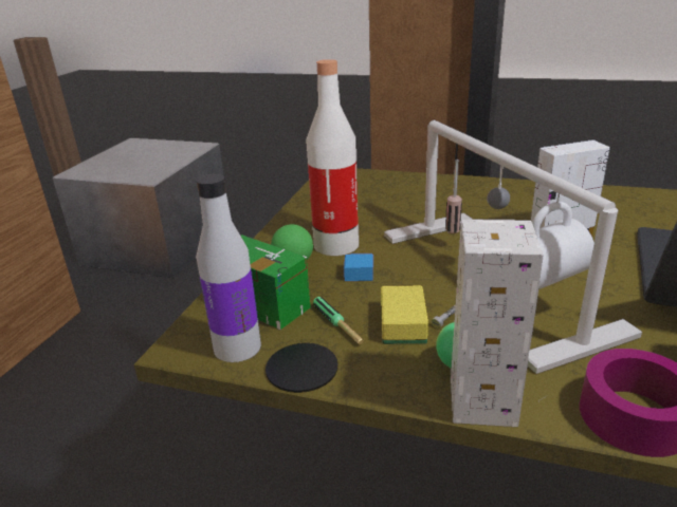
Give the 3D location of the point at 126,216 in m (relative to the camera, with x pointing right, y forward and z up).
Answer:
(-0.756, 2.034, 0.134)

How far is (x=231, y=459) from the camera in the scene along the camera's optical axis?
1.354m

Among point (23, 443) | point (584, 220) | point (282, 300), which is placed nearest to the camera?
point (282, 300)

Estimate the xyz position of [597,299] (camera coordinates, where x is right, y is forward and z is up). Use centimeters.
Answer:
(29.8, 65.7, -5.3)

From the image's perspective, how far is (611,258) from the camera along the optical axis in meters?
0.891

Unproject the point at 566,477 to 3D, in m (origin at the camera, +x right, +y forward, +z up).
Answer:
(0.507, 1.268, -0.500)

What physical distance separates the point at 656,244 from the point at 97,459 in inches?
50.57

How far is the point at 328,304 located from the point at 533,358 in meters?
0.273

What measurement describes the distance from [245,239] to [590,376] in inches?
18.86

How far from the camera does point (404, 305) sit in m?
0.741

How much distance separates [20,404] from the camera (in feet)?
5.104

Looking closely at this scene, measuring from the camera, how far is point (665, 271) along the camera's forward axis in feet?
2.351

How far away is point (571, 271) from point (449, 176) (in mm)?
559

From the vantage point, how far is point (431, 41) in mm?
2017

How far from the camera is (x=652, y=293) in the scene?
2.500 feet

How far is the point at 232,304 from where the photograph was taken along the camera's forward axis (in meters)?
0.669

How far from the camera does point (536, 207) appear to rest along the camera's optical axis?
90.4cm

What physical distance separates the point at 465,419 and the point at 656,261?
1.496ft

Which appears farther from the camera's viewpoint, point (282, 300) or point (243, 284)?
point (282, 300)

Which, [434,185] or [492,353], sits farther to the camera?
[434,185]

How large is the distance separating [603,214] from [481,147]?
0.227 metres

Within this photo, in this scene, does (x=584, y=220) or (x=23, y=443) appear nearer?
(x=584, y=220)

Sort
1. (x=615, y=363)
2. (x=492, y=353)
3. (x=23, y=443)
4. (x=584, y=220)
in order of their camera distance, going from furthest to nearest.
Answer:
(x=23, y=443) > (x=584, y=220) > (x=615, y=363) > (x=492, y=353)
